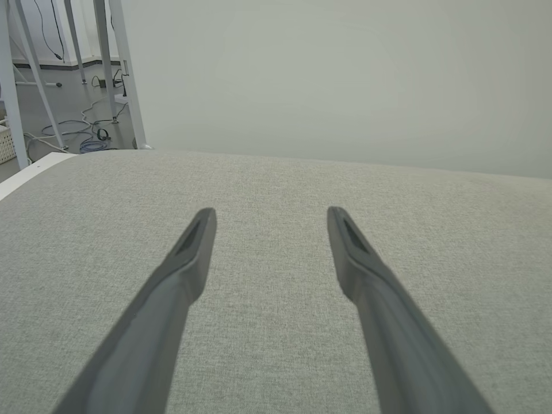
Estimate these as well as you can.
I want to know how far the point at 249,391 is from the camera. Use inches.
About 7.5 in.

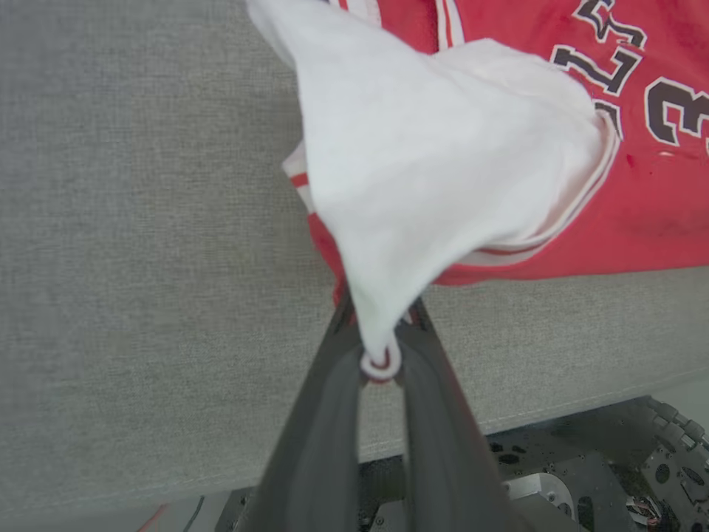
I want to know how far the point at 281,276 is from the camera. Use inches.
About 6.7 in.

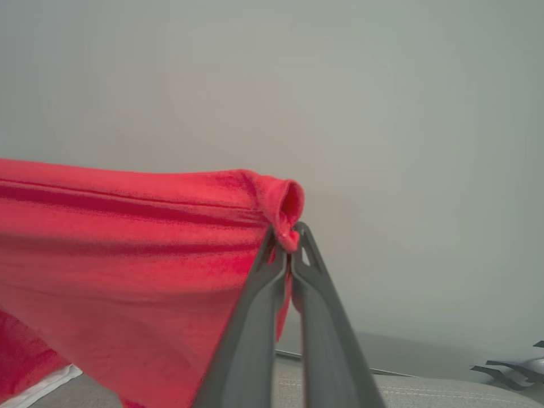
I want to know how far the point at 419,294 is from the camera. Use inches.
About 14.4 in.

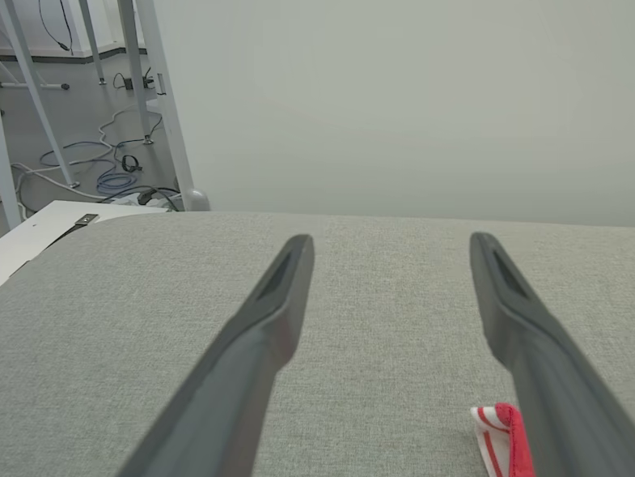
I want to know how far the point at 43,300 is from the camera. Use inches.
About 15.4 in.

